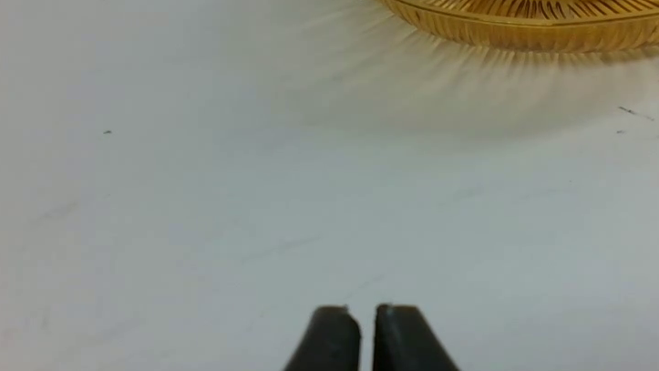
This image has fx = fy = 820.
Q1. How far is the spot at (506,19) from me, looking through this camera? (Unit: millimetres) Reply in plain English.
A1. In camera coordinates, the spot at (506,19) has a depth of 327 mm.

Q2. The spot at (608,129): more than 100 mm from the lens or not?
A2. Yes.

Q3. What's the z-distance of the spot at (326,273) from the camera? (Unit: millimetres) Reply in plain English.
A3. From the lens, the spot at (326,273) is about 300 mm away.

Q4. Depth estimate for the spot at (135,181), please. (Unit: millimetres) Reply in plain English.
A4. In this image, the depth of the spot at (135,181) is roughly 354 mm.

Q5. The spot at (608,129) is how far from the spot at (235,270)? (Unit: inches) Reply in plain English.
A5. Between the spot at (235,270) and the spot at (608,129), the distance is 6.2 in.

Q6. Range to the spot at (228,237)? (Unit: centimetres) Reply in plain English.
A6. The distance from the camera to the spot at (228,237) is 32.2 cm.

